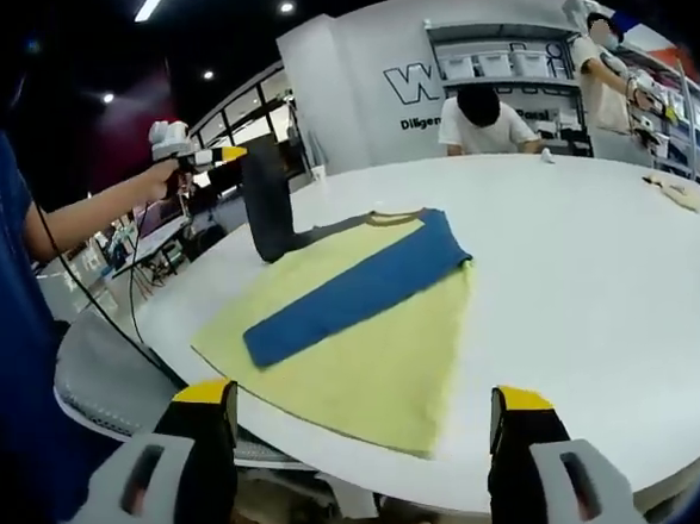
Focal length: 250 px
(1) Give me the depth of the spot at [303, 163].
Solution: 9.5 ft
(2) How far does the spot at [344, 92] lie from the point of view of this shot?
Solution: 8.1 ft
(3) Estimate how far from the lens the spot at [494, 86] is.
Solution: 5.3 ft
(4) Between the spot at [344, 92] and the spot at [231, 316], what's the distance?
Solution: 9.8 ft
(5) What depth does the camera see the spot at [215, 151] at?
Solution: 1.2 ft
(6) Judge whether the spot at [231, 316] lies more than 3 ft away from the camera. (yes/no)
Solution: no
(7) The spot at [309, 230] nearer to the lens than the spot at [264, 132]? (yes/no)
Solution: yes
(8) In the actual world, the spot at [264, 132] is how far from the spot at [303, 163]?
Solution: 6.1 ft
